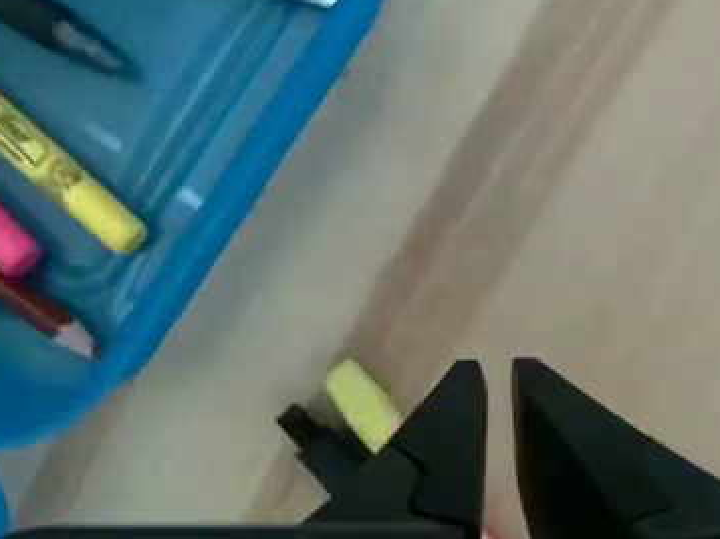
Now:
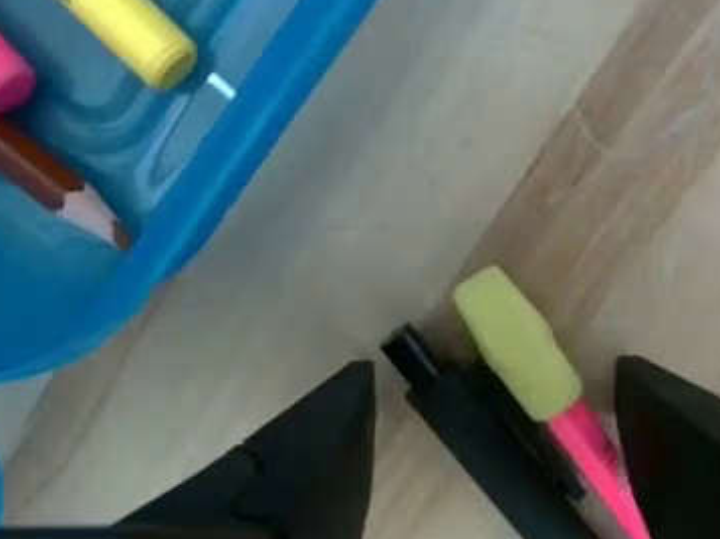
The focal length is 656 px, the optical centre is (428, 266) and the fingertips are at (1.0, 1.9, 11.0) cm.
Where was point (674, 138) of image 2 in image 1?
[469, 266]
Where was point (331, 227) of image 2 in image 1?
[248, 341]
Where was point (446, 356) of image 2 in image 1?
[322, 423]
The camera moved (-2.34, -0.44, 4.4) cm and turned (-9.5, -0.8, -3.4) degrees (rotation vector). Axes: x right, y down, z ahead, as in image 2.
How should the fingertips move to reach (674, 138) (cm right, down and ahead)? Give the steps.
In image 1: (469, 266)
Lens distortion: small
Without the rotation = (469, 266) rotated by (9.5, 0.8, 3.4) degrees = (482, 159)
Parallax in x = 482 - 674 = -192 px
Pixels from centre = 482 - 428 = 54 px
Depth = (focal length * move right - pixels from centre * move ahead) / parallax = (656 * (-2.34) - 54 * 4.4) / (-192) = (-1535.04 - 237.6) / (-192) = -1772.64 / (-192) = 9.2 cm
Right of the camera = (x - centre x) * depth / focal length = (674 - 428) * 9.2 / 656 = 3.4 cm
Down from the camera = (y - centre y) * depth / focal length = (138 - 266) * 9.2 / 656 = -1.8 cm
From the fingertips = (right, down, depth) - fingertips = (3.4, -1.8, 9.2) - (1.0, 1.9, 11.0) = (2.4, -3.7, -1.8) cm
Between the fingers? no
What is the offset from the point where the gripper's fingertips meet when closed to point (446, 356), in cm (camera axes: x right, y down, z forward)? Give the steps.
In image 1: (322, 423)
Lens distortion: small
Without the rotation = (322, 423) rotated by (9.5, 0.8, 3.4) degrees = (328, 305)
Parallax in x = 328 - 446 = -118 px
Pixels from centre = 328 - 428 = -100 px
Depth = (focal length * move right - pixels from centre * move ahead) / parallax = (656 * (-2.34) - (-100) * 4.4) / (-118) = (-1535.04 - (-440)) / (-118) = -1095.04 / (-118) = 9.3 cm
Right of the camera = (x - centre x) * depth / focal length = (446 - 428) * 9.3 / 656 = 0.3 cm
Down from the camera = (y - centre y) * depth / focal length = (356 - 266) * 9.3 / 656 = 1.3 cm
From the fingertips = (right, down, depth) - fingertips = (0.3, 1.3, 9.3) - (1.0, 1.9, 11.0) = (-0.7, -0.6, -1.7) cm
Between the fingers? maybe
